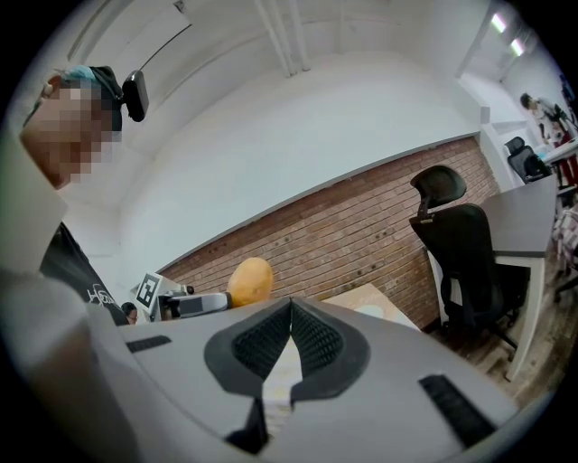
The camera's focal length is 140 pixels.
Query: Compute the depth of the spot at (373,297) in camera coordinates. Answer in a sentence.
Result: The camera is 54.8 centimeters from the spot at (373,297).
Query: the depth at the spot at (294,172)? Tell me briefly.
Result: 89.8 centimeters, roughly.
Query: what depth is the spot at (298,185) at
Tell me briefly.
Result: 88.5 centimeters, roughly.
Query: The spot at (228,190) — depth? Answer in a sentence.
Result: It's 101.4 centimeters away.
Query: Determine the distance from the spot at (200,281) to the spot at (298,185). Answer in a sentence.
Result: It's about 129.5 centimeters.
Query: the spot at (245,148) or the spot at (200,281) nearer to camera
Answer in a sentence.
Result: I'd say the spot at (245,148).
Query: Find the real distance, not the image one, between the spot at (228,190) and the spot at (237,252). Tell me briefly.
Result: 52.2 centimeters
